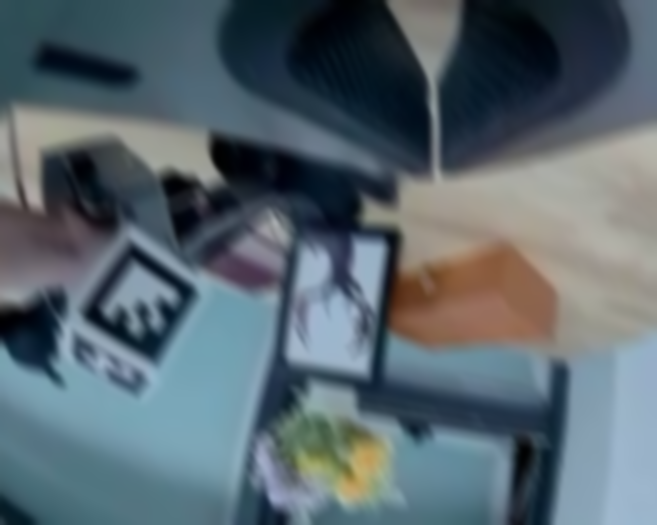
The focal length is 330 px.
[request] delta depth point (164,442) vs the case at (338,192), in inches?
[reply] 27.9
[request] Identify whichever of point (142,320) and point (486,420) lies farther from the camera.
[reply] point (486,420)
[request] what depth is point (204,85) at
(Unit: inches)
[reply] 2.8
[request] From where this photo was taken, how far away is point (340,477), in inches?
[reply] 13.8
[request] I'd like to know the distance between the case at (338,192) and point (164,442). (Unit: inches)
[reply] 45.3
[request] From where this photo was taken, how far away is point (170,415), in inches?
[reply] 43.6
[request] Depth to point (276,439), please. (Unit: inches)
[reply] 18.3
